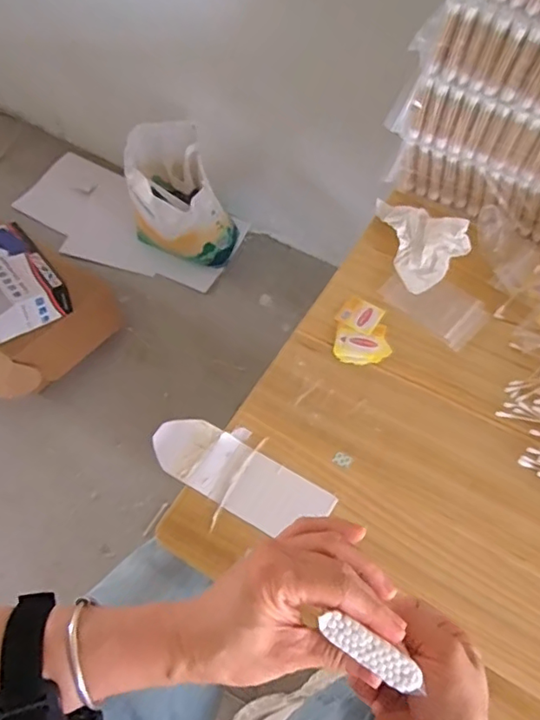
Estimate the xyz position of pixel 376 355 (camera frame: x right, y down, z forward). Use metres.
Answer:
(0.119, -0.004, 0.627)

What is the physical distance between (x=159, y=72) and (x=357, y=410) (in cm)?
227.5

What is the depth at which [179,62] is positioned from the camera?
7.731 ft

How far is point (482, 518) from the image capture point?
52.9 centimetres

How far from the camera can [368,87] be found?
147.6cm

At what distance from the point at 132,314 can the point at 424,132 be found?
101.8 cm

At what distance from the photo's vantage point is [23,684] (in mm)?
285

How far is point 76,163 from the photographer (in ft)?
7.439

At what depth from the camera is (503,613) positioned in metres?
0.485

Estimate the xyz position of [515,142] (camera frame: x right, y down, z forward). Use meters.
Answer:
(0.273, -0.239, 0.638)

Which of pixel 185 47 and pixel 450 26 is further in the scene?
pixel 185 47

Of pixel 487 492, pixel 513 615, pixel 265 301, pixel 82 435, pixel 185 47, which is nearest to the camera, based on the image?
pixel 513 615

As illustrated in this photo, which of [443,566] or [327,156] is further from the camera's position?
[327,156]

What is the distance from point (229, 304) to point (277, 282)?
0.144 metres

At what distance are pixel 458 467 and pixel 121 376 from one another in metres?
0.974

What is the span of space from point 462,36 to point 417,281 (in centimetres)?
24.7

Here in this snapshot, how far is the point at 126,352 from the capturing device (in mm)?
1427

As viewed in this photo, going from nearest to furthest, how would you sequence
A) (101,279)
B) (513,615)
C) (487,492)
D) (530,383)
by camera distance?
1. (513,615)
2. (487,492)
3. (530,383)
4. (101,279)

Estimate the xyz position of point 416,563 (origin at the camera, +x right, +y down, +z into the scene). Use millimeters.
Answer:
(137, 191, 508)

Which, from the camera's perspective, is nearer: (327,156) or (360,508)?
(360,508)

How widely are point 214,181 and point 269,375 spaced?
118.9cm

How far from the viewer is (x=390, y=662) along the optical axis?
0.275 m

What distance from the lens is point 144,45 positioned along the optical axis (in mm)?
2314
